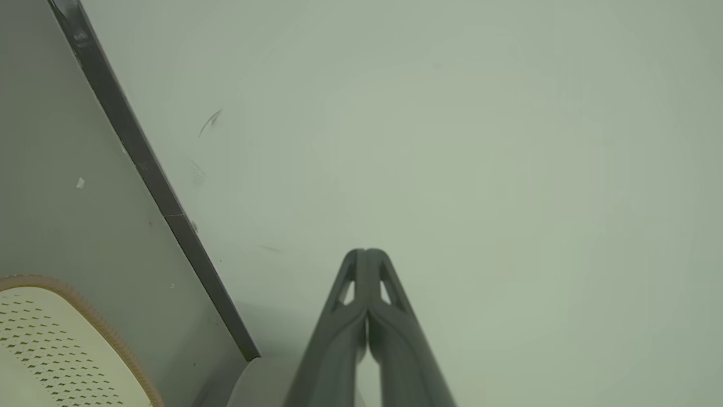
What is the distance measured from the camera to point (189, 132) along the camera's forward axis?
1.915 ft

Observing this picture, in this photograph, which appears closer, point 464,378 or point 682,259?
point 682,259

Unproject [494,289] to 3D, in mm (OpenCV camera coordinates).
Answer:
(260, 167, 648)

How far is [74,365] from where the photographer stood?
38.9 cm

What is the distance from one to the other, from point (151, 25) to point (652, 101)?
0.696 meters

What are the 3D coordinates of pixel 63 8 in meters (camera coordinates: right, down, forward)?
(-0.426, -0.281, 0.505)

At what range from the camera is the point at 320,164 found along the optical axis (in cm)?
57.7

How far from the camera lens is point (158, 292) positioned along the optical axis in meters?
0.633

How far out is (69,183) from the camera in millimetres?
500

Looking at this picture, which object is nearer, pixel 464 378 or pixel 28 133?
pixel 28 133

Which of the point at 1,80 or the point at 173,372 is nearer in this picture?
the point at 1,80

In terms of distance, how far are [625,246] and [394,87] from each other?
461 mm

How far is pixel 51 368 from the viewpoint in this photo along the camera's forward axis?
1.288 ft

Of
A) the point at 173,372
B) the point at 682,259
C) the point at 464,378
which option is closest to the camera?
the point at 682,259

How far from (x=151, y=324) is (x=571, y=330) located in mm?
806

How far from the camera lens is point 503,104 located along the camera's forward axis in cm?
48.7

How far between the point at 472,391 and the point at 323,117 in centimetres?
73.0

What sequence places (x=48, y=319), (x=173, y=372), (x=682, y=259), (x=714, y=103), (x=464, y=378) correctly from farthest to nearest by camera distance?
(x=464, y=378), (x=173, y=372), (x=682, y=259), (x=714, y=103), (x=48, y=319)

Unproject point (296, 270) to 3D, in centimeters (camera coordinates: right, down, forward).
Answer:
(-13.1, 13.8, 70.2)

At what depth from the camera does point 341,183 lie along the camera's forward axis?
1.936 feet

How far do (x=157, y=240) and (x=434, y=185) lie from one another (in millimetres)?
520

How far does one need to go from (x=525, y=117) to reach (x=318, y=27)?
30.9cm

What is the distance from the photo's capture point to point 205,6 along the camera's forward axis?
48.8cm
